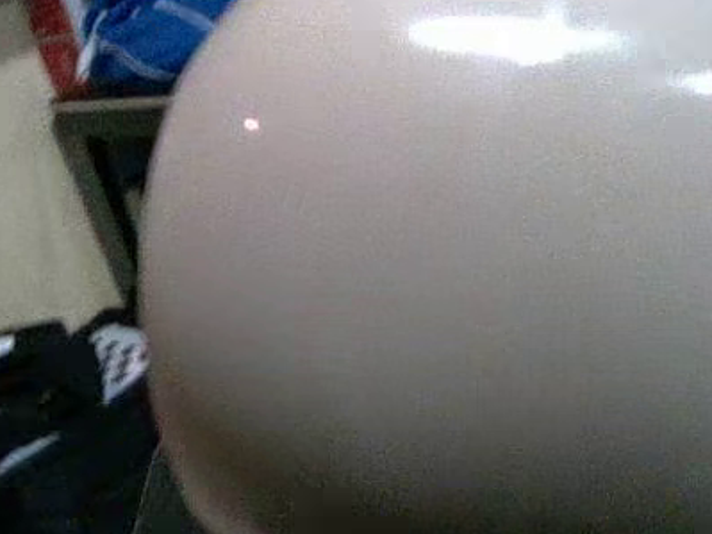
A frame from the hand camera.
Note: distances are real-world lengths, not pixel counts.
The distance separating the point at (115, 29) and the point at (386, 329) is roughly 116.7 cm.
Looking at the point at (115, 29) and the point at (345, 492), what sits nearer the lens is the point at (345, 492).
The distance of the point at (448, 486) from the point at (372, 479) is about 0.8 cm.
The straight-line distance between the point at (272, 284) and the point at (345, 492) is 2.3 cm.
